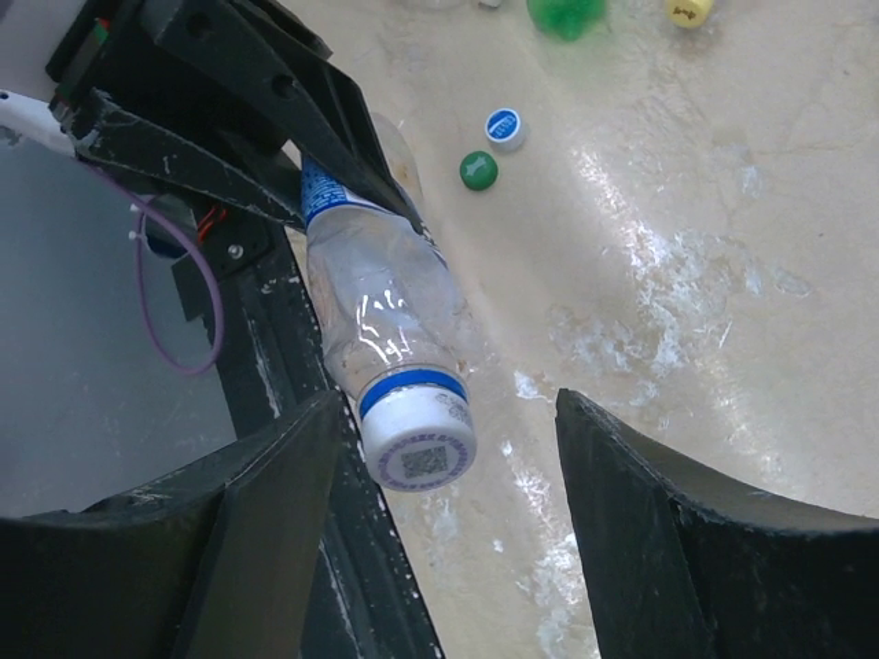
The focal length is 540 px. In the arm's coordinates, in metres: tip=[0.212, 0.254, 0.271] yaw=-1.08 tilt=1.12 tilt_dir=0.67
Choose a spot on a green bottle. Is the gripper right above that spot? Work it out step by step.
Green bottle: at (569, 28)
Where the gripper would land: (445, 402)
Offset right in the image ≈ 0.016 m
Offset up in the image ≈ 0.311 m
Image right, in the arm's axes = (cos(yaw), sin(yaw)) = (cos(-1.08), sin(-1.08)) = (0.471, -0.882)
Image up, in the arm's axes = (-sin(yaw), cos(yaw)) = (0.882, 0.471)
Move = offset right × image right + offset up × image up = 0.016 × (0.471, -0.882) + 0.311 × (0.882, 0.471) = (0.282, 0.132) m
Goal = tip + move = (0.212, 0.254) + (0.282, 0.132) = (0.494, 0.386) m
Length of the move = √(0.282² + 0.132²) = 0.311 m
Lined up (within 0.02 m)? 0.311 ≥ 0.02, so no
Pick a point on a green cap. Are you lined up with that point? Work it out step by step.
Green cap: at (477, 168)
Where the gripper would land: (445, 402)
Offset right in the image ≈ -0.062 m, after correcting for the viewing angle (in raw pixels, the point is right of the landing spot)
Offset up in the image ≈ 0.207 m
Image right, in the arm's axes = (cos(yaw), sin(yaw)) = (cos(-1.08), sin(-1.08)) = (0.471, -0.882)
Image up, in the arm's axes = (-sin(yaw), cos(yaw)) = (0.882, 0.471)
Move = offset right × image right + offset up × image up = -0.062 × (0.471, -0.882) + 0.207 × (0.882, 0.471) = (0.153, 0.152) m
Goal = tip + move = (0.212, 0.254) + (0.153, 0.152) = (0.365, 0.406) m
Length of the move = √(0.153² + 0.152²) = 0.216 m
Lined up (within 0.02 m)? 0.216 ≥ 0.02, so no
